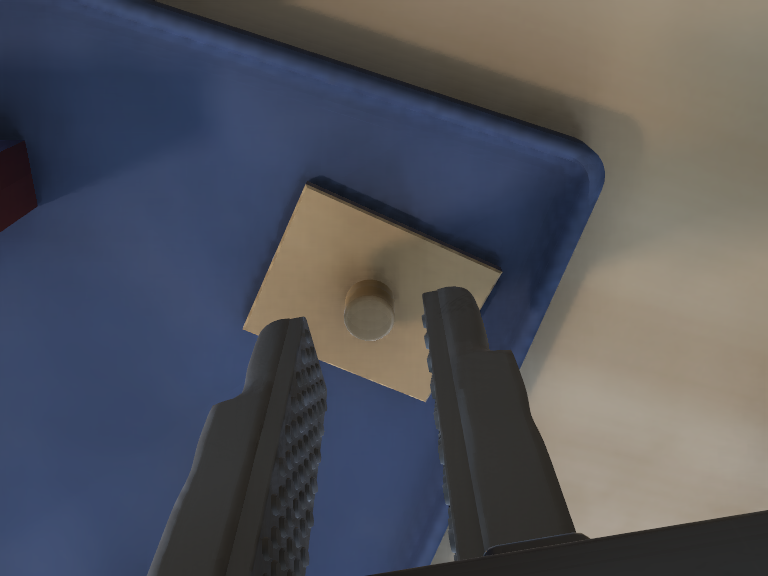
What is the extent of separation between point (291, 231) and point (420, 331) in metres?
0.04

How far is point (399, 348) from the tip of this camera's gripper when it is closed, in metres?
0.03

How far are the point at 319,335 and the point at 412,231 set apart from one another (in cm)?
3.6

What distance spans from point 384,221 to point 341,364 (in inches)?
1.57

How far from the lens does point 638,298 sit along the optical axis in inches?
7.08

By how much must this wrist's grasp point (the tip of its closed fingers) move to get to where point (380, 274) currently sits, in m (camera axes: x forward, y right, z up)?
(0.016, 0.002, 0.015)

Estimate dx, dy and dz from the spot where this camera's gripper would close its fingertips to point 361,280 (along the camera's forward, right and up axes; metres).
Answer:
(0.017, -0.003, 0.014)

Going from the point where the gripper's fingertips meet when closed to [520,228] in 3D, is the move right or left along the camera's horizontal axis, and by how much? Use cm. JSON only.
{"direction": "right", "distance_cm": 3.5}

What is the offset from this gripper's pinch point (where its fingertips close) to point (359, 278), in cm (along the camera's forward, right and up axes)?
(1.6, -0.4, 1.4)

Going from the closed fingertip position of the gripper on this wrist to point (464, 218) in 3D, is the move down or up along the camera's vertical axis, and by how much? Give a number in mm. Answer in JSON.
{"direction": "up", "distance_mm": 29}

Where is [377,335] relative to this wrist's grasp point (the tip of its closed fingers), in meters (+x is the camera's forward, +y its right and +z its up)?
(0.012, 0.001, 0.001)

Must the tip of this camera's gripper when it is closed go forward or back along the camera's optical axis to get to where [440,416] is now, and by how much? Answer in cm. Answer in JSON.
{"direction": "back", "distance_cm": 4.6}

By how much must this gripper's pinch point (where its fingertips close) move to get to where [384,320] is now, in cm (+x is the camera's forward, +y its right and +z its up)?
(1.0, 0.2, 0.4)

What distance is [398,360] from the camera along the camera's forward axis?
0.18 metres

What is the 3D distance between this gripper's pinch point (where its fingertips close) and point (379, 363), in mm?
27

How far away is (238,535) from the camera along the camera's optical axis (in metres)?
0.09

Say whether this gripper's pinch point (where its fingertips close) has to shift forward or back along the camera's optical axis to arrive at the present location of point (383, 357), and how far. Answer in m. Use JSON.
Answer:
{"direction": "forward", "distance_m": 0.025}

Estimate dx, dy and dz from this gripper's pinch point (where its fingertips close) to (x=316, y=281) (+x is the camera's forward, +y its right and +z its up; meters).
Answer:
(0.017, -0.014, 0.014)

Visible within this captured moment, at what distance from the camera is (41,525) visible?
0.20 meters

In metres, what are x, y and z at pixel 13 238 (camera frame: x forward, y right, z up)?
(0.168, -0.089, 0.012)
